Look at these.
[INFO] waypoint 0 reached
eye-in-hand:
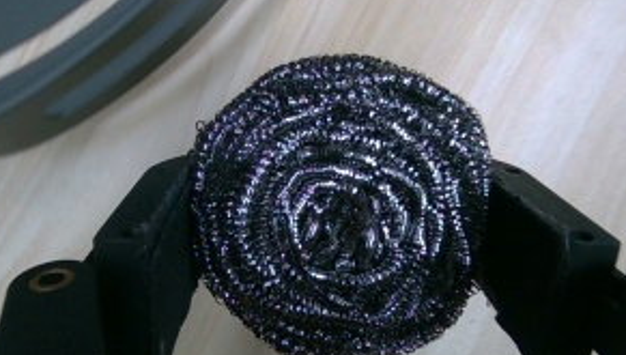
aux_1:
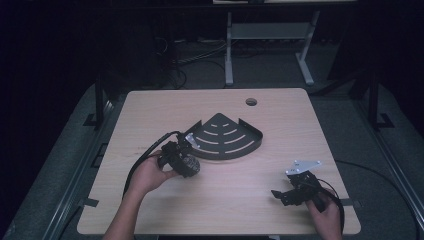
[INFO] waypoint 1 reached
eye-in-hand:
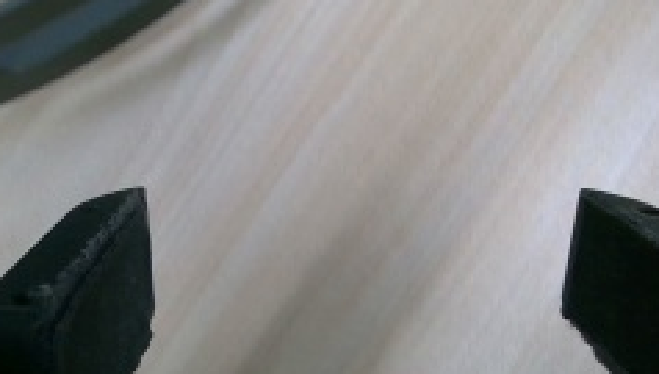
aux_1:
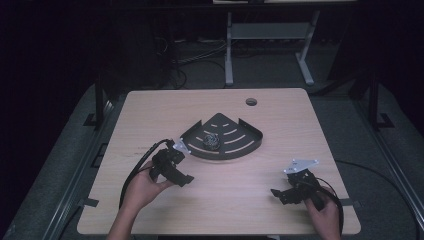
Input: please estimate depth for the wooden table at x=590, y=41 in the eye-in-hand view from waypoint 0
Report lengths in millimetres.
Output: Approx. 168 mm.
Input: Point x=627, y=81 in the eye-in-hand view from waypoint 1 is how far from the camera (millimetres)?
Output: Approx. 180 mm.
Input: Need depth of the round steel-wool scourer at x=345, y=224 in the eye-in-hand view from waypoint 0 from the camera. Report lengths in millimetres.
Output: Approx. 83 mm.
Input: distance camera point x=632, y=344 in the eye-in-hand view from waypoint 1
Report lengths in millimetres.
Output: Approx. 86 mm.
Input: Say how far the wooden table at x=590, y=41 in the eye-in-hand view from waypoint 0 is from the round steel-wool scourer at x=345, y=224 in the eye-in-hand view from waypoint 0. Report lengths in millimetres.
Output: Approx. 138 mm.
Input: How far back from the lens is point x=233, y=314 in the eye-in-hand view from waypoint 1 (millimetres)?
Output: Approx. 164 mm.
